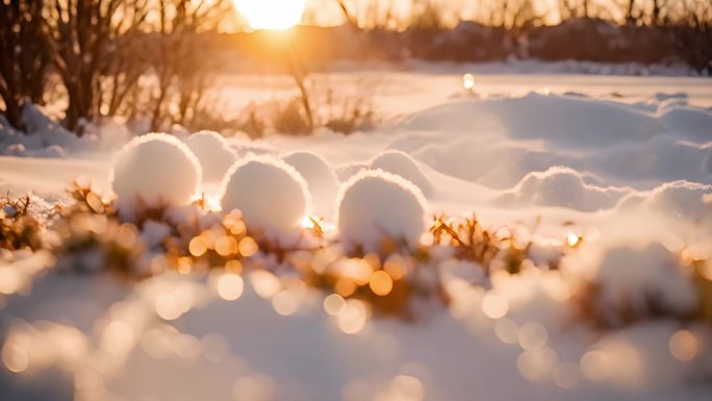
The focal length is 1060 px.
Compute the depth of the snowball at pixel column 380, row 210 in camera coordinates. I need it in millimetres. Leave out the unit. 949
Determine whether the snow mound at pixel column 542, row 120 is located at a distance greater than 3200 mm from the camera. No
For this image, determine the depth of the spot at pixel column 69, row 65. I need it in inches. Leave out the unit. 87.9
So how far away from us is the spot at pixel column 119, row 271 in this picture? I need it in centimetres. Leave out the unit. 90.5
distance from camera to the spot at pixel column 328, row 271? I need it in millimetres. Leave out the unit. 892
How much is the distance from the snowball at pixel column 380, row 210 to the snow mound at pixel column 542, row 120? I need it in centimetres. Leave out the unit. 156.0
